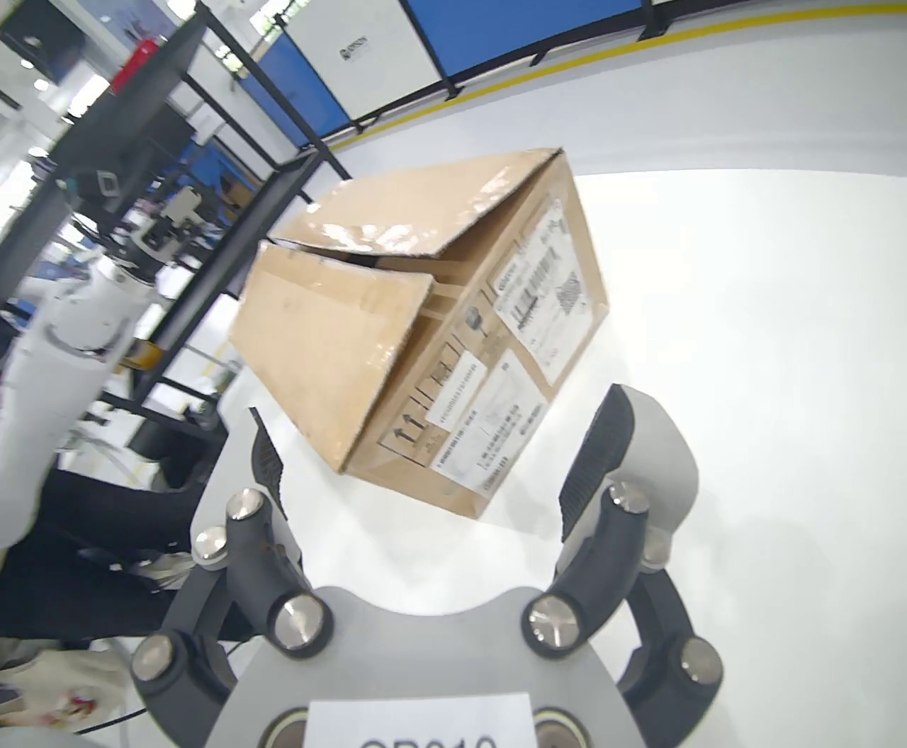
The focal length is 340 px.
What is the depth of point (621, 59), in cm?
168.3
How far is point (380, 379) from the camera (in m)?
0.192
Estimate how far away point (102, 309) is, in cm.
43.7
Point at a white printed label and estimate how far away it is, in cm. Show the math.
Location: (477, 455)
Endpoints: (458, 483), (529, 375)
Apparent size = √((529 − 458)² + (483 − 375)²) = 129 px
Real size ≈ 10.3 cm
Distance from the camera = focal length × real size ÷ apparent size = 340 × 10.3 ÷ 129 = 27.1 cm
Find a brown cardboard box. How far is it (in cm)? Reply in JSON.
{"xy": [420, 367], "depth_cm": 20.4}
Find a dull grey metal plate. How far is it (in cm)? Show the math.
Location: (379, 653)
Endpoints: (247, 667), (604, 667)
Apparent size = 604 − 247 = 357 px
Real size ≈ 5.8 cm
Distance from the camera = focal length × real size ÷ apparent size = 340 × 5.8 ÷ 357 = 5.5 cm
